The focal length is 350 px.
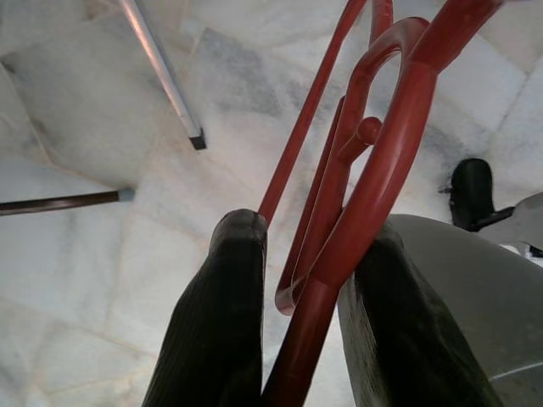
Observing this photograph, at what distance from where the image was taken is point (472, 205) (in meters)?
0.567

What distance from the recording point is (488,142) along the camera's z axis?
0.605m

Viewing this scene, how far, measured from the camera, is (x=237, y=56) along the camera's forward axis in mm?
606

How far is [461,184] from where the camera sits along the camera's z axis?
0.591 metres

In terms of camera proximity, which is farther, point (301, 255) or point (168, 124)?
point (168, 124)

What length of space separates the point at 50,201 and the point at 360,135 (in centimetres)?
60.2

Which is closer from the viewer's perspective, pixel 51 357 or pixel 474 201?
pixel 474 201

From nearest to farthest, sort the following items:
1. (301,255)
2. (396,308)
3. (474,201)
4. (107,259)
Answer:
(396,308), (301,255), (474,201), (107,259)

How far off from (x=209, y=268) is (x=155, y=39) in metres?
0.420

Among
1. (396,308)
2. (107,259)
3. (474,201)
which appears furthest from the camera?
(107,259)

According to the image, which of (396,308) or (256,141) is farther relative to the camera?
(256,141)

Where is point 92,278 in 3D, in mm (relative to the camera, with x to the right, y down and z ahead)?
(-353, 146, 668)

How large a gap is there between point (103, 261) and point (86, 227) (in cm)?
7.2

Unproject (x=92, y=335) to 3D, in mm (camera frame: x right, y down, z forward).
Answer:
(-363, 264, 686)

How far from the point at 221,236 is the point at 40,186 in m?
0.714

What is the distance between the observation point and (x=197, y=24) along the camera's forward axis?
603mm

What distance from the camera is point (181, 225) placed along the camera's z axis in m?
0.646

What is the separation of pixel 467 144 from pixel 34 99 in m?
0.782

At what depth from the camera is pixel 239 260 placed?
0.217ft

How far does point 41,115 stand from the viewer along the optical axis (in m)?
0.630

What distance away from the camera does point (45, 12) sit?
609 millimetres

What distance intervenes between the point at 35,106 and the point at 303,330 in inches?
29.21

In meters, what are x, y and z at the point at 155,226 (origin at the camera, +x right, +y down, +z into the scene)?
(-0.223, 0.044, 0.648)
